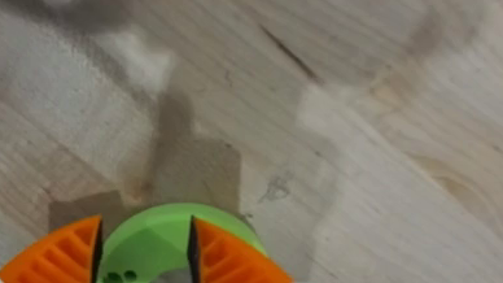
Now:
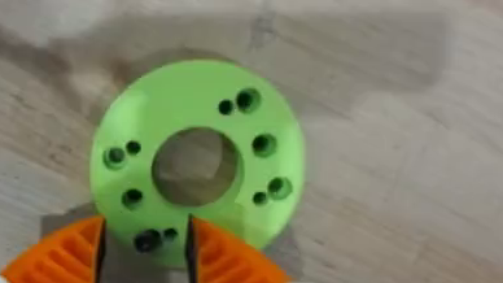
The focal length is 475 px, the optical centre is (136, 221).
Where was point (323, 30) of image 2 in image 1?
[330, 199]
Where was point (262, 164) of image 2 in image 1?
out of view
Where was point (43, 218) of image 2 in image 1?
out of view
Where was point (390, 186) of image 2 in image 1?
out of view
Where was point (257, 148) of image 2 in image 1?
out of view
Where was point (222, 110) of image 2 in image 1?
hidden
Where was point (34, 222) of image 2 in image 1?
out of view
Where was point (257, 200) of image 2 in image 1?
out of view
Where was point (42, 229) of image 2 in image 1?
out of view
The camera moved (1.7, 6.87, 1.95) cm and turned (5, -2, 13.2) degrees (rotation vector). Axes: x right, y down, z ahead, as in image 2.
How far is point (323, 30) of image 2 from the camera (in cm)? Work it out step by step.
In image 1: (330, 199)
Lens distortion: small
With the camera's turn undone = (330, 199) rotated by (-5, 2, -13.2) degrees = (343, 194)
Disparity in y = 194 − 30 = 164 px
Pixels from centre = 194 − 221 = -27 px
Depth = (focal length × move down − pixels from centre × move ahead) / disparity = (475 × 6.87 − (-27) × 1.95) / 164 = (3263.25 − (-52.65)) / 164 = 3315.9 / 164 = 20.2 cm
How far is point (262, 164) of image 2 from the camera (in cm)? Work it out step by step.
In image 1: out of view, so can't triangulate
Depth by eye ≈ 19.4 cm
